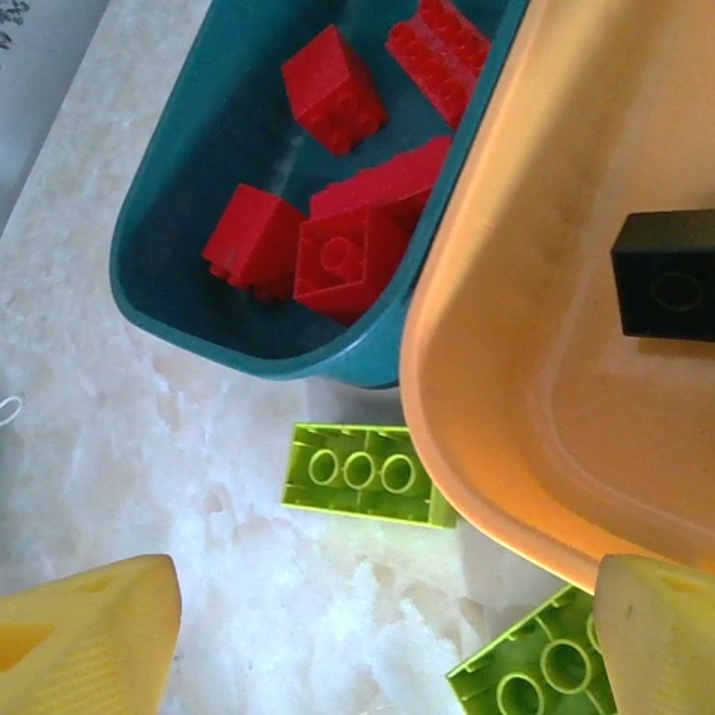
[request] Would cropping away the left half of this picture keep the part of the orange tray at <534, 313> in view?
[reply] yes
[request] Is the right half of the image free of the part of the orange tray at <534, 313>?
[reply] no
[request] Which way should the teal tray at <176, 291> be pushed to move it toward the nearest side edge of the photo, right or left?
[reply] left
